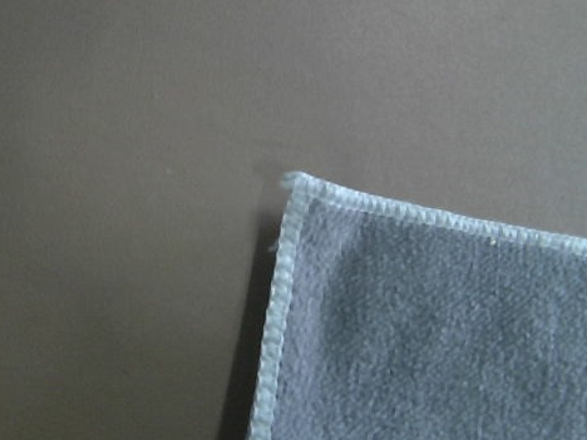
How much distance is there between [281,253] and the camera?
0.573 feet

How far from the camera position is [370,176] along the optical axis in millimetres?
187

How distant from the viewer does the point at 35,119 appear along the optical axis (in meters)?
0.170

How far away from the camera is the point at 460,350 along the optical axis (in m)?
0.180

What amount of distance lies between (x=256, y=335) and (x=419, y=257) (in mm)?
56

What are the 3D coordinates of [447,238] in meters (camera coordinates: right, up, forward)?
(0.048, -0.006, 0.187)

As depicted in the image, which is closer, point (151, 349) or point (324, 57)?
point (151, 349)

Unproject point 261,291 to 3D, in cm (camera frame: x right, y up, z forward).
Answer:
(-1.0, -2.1, 17.4)

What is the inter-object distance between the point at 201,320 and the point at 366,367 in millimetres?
51

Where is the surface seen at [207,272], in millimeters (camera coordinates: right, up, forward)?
(-26, -16, 172)

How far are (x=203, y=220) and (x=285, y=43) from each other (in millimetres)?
64

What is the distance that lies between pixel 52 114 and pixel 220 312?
7.7cm

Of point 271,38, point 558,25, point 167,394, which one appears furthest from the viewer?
point 558,25

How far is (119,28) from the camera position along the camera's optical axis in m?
0.179

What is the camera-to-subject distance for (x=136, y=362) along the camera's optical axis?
165mm

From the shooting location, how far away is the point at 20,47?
17.2 cm

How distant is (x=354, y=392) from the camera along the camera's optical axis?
0.564 feet

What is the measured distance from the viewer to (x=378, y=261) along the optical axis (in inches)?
7.17

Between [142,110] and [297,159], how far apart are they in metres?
0.050

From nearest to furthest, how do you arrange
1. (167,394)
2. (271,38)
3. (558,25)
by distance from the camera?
(167,394), (271,38), (558,25)

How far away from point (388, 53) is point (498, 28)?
0.042m
